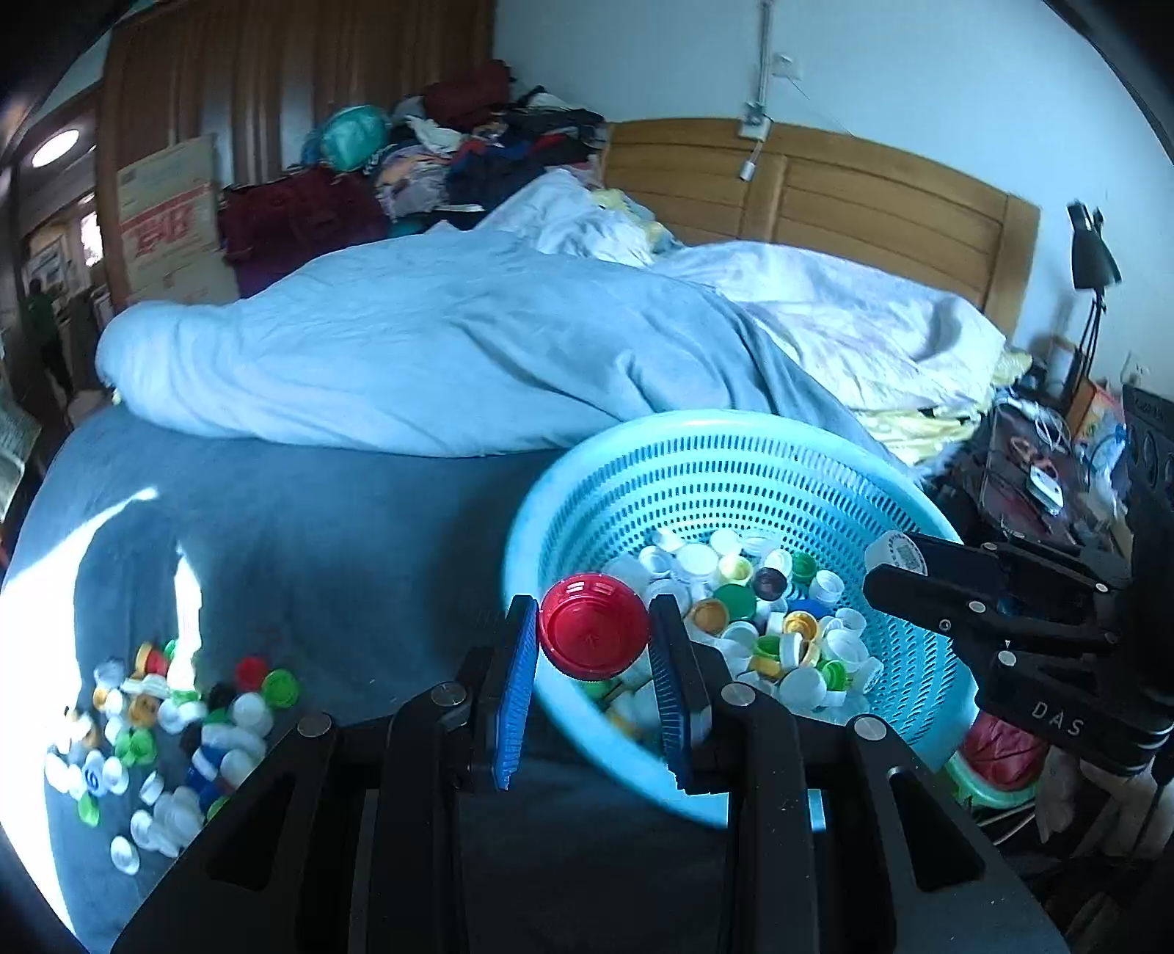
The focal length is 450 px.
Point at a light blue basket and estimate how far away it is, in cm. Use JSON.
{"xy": [624, 462], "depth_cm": 37.9}
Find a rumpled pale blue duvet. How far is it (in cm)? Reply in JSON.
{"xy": [440, 352], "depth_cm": 60.6}
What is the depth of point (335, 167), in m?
1.131
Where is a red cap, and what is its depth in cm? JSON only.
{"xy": [593, 624], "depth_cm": 11.6}
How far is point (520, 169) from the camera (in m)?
1.190
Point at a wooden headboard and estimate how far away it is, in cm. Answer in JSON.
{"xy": [844, 191], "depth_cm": 80.4}
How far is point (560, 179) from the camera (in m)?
1.153
